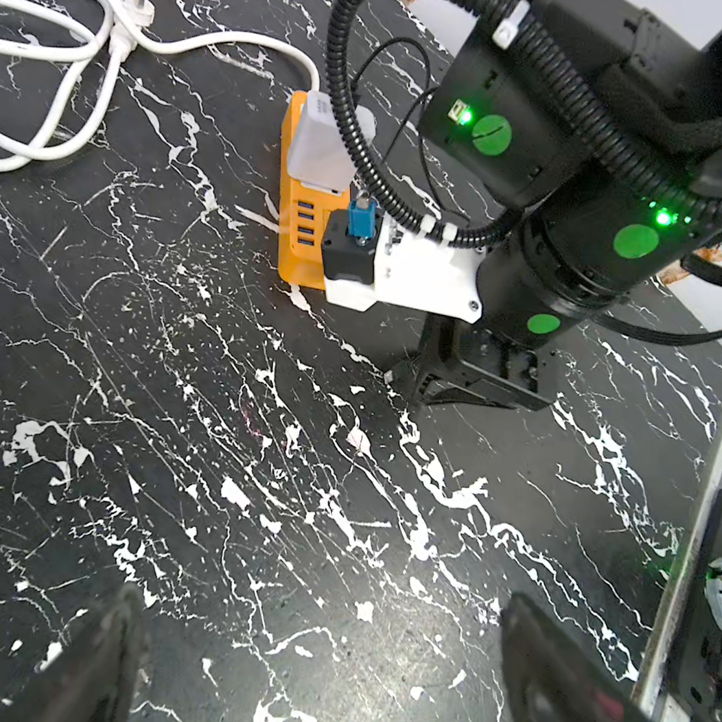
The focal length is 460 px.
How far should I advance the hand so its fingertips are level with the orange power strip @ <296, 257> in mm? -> 258
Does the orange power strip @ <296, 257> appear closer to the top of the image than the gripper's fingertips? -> yes
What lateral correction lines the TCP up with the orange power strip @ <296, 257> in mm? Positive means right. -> -20
